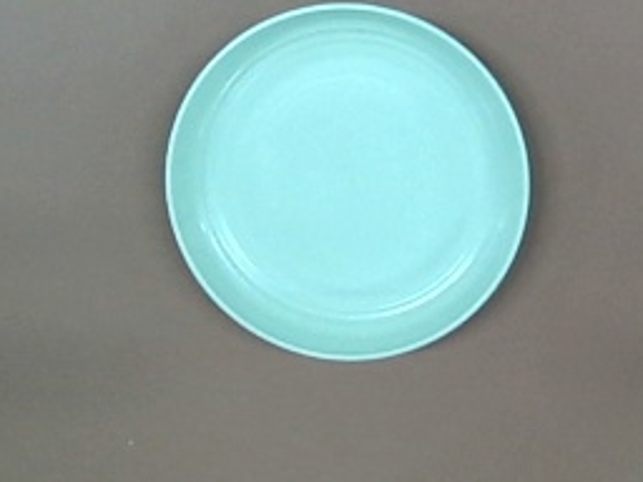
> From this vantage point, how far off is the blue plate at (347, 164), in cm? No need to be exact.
It's 55 centimeters away.
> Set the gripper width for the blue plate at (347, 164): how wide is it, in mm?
Close to 199 millimeters.
